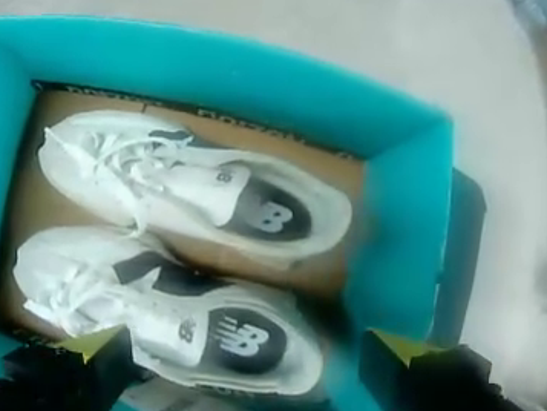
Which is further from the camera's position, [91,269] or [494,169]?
[494,169]

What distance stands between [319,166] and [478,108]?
1.069ft

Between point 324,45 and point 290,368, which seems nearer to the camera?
point 290,368

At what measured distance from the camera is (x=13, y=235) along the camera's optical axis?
0.269 m

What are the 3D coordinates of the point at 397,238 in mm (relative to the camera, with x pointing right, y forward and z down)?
(109, 268, 28)

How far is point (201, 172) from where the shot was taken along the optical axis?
231 millimetres

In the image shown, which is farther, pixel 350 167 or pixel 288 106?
pixel 350 167

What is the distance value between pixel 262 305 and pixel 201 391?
4.70 inches

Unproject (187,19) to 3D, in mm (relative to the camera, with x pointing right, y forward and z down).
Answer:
(-101, 339, -229)

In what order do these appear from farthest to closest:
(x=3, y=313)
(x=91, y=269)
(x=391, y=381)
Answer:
(x=3, y=313) → (x=91, y=269) → (x=391, y=381)

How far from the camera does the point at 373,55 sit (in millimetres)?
394

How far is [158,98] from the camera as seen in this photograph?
0.297 metres

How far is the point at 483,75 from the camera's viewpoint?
453 mm

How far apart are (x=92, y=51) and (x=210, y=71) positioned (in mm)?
100

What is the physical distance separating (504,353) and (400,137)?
45.6 centimetres

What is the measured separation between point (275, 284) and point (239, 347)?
8.1 centimetres

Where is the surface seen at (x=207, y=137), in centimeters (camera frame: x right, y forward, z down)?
(-6.8, 32.6, -7.1)

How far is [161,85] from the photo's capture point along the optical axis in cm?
26.3

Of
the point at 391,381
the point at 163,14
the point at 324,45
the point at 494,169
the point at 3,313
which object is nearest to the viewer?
the point at 391,381

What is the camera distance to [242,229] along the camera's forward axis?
0.246 metres

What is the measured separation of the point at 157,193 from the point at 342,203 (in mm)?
134

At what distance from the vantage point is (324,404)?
0.956 ft

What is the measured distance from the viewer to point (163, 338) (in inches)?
8.34
